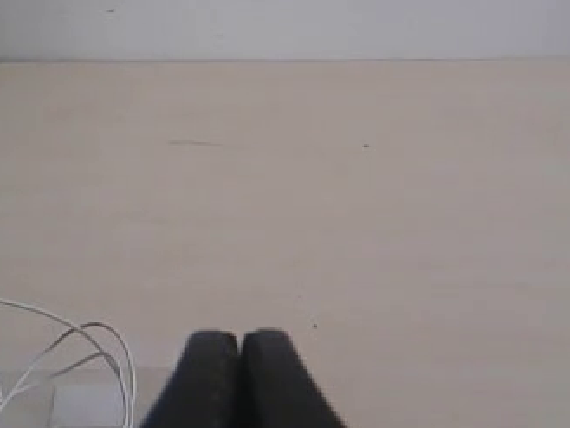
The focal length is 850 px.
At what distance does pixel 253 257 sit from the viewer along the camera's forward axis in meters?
0.48

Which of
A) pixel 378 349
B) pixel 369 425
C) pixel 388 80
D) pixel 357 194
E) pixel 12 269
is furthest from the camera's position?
pixel 388 80

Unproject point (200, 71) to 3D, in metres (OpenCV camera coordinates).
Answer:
(-0.069, -0.116, 0.691)

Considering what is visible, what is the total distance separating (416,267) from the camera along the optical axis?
0.47 meters

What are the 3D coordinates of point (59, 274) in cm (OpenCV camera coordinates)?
(-12.3, 3.3, 46.3)

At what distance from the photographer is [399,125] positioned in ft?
2.00

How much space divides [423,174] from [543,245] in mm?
94

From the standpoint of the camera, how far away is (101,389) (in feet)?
1.29

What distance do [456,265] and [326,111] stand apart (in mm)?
196

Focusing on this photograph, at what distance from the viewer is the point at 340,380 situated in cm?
40.3

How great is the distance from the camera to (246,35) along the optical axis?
2.289 feet

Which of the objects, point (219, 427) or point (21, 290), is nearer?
point (219, 427)

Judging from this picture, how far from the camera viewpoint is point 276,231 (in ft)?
1.65

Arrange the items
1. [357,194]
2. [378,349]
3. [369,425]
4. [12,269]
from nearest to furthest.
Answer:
1. [369,425]
2. [378,349]
3. [12,269]
4. [357,194]

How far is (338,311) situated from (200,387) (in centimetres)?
34.8

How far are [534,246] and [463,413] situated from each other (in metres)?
0.14

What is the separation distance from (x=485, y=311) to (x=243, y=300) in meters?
0.12

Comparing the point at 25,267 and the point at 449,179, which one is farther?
the point at 449,179

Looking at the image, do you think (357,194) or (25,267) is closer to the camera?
(25,267)

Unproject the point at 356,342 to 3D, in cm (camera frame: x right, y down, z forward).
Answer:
(3.4, 6.2, 42.4)

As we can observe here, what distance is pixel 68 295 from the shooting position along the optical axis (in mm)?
448

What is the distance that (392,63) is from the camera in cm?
70.1
